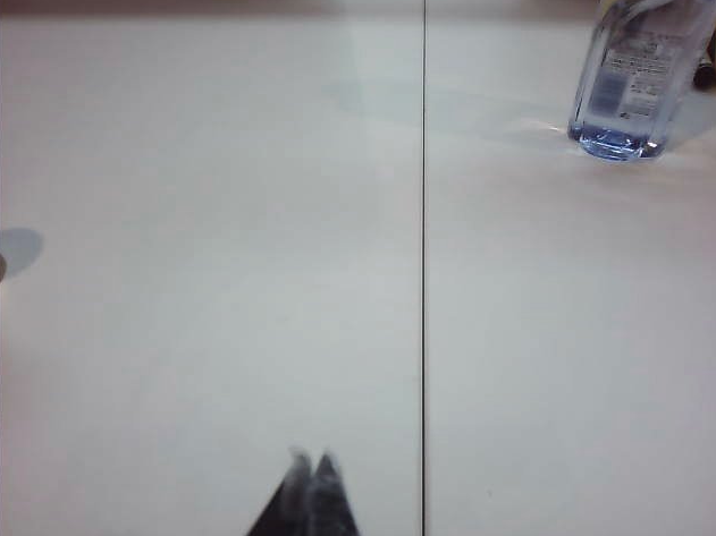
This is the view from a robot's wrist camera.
Query: What's the z-distance of the point at 434,214 from the camera? No need to be exact.
Result: I'd estimate 12 inches.
Query: What's the z-distance of the point at 48,236 from the camera? No need to be exact.
Result: I'd estimate 12 inches.
Query: What's the z-distance of the point at 641,359 from the camera? No need to be exact.
Result: I'd estimate 9 inches.
Query: What's the z-distance of the point at 457,82 from the camera? No need to be exact.
Result: I'd estimate 17 inches.
Query: What's the z-distance of the point at 146,192 from the camera? No need to be exact.
Result: I'd estimate 13 inches.
Query: What's the z-distance of the point at 266,508 from the camera? No need to be exact.
Result: I'd estimate 7 inches.
